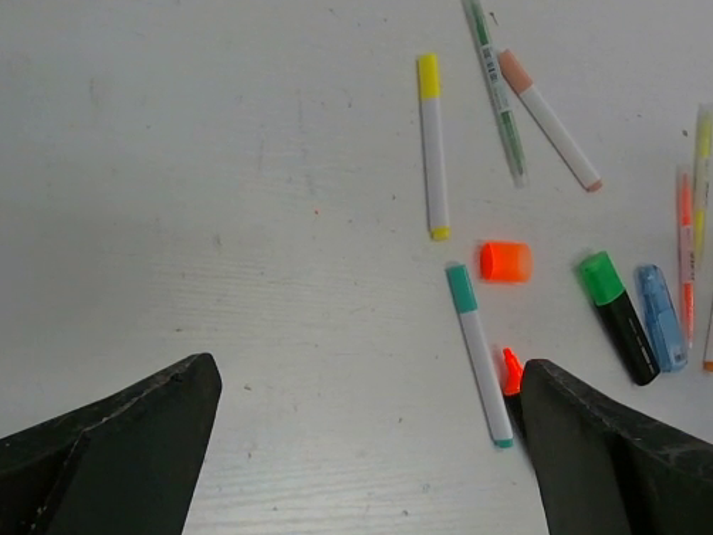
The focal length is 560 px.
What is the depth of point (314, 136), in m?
0.332
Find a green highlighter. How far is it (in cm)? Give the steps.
Location: (598, 273)
Endpoints: (590, 257), (649, 382)
Apparent size = √((649 - 590)² + (382 - 257)²) = 138 px
True size ≈ 10.6 cm
Depth = focal length · true size / apparent size = 560 · 10.6 / 138 = 43.0 cm
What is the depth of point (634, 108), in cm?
45.4
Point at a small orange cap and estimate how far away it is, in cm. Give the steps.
Location: (506, 263)
Endpoints: (480, 261), (531, 261)
Apparent size = 531 - 480 = 51 px
True size ≈ 3.6 cm
Depth = focal length · true size / apparent size = 560 · 3.6 / 51 = 39.5 cm
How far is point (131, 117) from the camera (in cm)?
29.0
